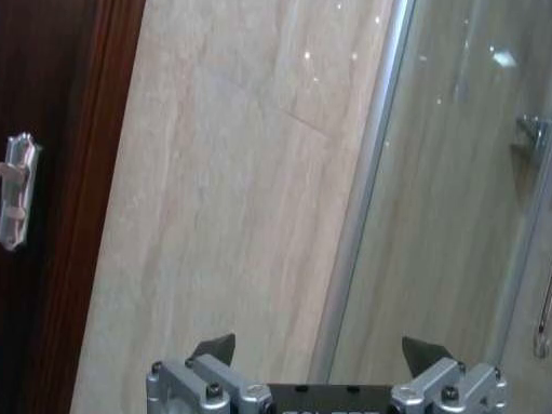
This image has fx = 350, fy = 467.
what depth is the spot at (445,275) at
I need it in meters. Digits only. 0.592
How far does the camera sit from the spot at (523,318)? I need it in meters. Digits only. 0.482
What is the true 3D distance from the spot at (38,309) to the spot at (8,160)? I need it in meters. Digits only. 0.173
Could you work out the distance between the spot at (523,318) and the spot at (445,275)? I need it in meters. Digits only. 0.132
